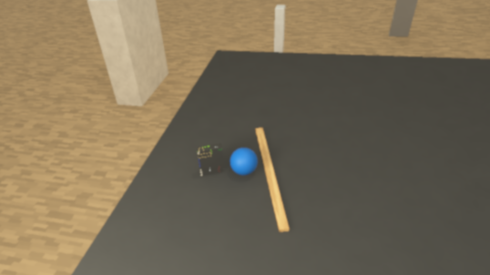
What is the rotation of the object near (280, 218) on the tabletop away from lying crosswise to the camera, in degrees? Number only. 84
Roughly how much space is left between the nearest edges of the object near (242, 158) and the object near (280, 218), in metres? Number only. 0.020
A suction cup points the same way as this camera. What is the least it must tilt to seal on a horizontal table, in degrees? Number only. 55
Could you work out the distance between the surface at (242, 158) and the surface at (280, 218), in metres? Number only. 0.135
